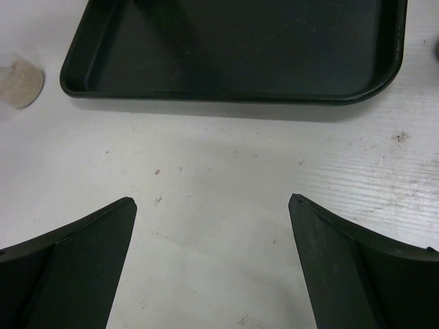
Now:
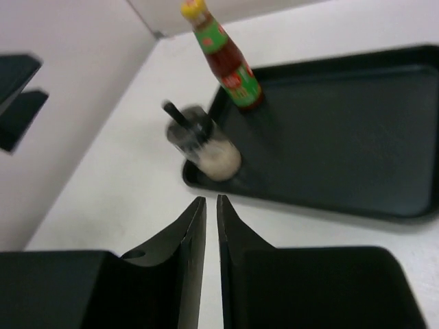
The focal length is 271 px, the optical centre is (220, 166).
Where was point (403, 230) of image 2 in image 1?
[340, 116]
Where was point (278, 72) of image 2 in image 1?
out of view
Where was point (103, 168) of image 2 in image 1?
out of view
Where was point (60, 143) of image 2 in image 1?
out of view
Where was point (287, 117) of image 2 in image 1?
out of view
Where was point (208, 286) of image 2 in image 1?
hidden
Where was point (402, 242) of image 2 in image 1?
[339, 131]
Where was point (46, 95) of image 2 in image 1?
out of view
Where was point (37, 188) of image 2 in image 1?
out of view
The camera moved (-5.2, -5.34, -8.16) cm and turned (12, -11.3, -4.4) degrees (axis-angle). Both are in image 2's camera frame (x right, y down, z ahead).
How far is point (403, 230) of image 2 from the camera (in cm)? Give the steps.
Match in image 1: (340, 116)
Lens distortion: small
Corrected for the turn = (340, 116) rotated by (-12, 11.3, 4.4) degrees = (411, 183)
Shift in y = 183 - 230 = -47 px
Pixels from centre = 183 - 166 = 17 px
Depth = (focal length * move down - pixels from centre * move ahead) / shift = (271 * (-5.34) - 17 * (-8.16)) / (-47) = (-1447.14 - (-138.72)) / (-47) = -1308.42 / (-47) = 27.8 cm
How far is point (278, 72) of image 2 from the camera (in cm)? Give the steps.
Match in image 1: out of view, so can't triangulate
Depth by eye ≈ 45.7 cm
